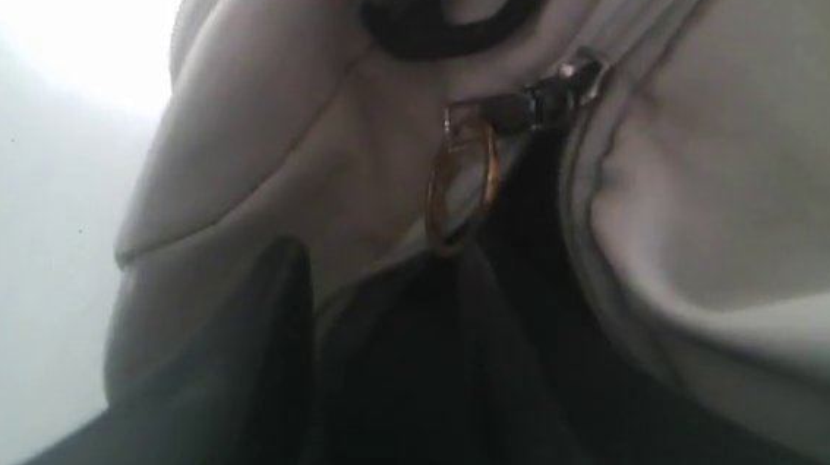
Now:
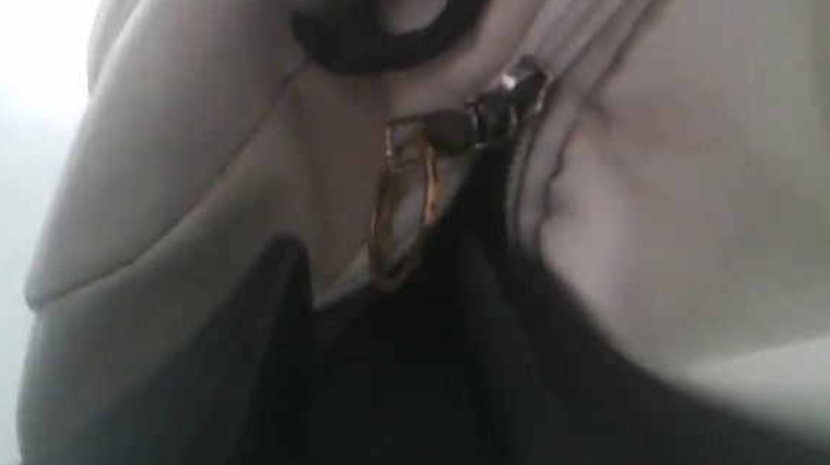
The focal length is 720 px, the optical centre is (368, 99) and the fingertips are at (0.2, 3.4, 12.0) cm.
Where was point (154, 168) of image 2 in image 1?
[237, 139]
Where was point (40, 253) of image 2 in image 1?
[133, 211]
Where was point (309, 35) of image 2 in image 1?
[378, 23]
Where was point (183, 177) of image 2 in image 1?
[261, 149]
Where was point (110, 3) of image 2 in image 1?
out of view
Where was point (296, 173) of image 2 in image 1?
[359, 148]
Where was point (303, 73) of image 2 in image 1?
[367, 58]
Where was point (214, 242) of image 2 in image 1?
[286, 208]
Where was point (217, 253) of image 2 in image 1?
[287, 219]
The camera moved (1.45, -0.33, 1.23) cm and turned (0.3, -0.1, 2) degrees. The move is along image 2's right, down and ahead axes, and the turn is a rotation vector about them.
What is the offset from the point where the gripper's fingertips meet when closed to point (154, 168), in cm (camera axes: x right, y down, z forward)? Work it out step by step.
Same point in image 1: (237, 139)
Lens distortion: small
Without the rotation = (237, 139) rotated by (-0.3, 0.1, -2) degrees = (240, 147)
Parallax in x = 240 - 154 = 86 px
Pixels from centre = 240 - 368 = -128 px
Depth = (focal length * move right - pixels from centre * move ahead) / parallax = (720 * 1.45 - (-128) * 1.23) / 86 = (1044 - (-157.44)) / 86 = 1201.44 / 86 = 14.0 cm
Right of the camera = (x - centre x) * depth / focal length = (154 - 368) * 14.0 / 720 = -4.2 cm
Down from the camera = (y - centre y) * depth / focal length = (168 - 99) * 14.0 / 720 = 1.3 cm
From the fingertips = (right, down, depth) - fingertips = (-4.2, 1.3, 14.0) - (0.2, 3.4, 12.0) = (-4.4, -2.1, 2.0) cm
Between the fingers? no
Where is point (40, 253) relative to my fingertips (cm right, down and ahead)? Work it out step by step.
Same point in image 1: (133, 211)
Lens distortion: small
Without the rotation = (133, 211) rotated by (-0.3, 0.1, -2) degrees = (138, 223)
Parallax in x = 138 - 40 = 98 px
Pixels from centre = 138 - 368 = -230 px
Depth = (focal length * move right - pixels from centre * move ahead) / parallax = (720 * 1.45 - (-230) * 1.23) / 98 = (1044 - (-282.9)) / 98 = 1326.9 / 98 = 13.5 cm
Right of the camera = (x - centre x) * depth / focal length = (40 - 368) * 13.5 / 720 = -6.2 cm
Down from the camera = (y - centre y) * depth / focal length = (253 - 99) * 13.5 / 720 = 2.9 cm
From the fingertips = (right, down, depth) - fingertips = (-6.2, 2.9, 13.5) - (0.2, 3.4, 12.0) = (-6.4, -0.5, 1.5) cm
Between the fingers? no
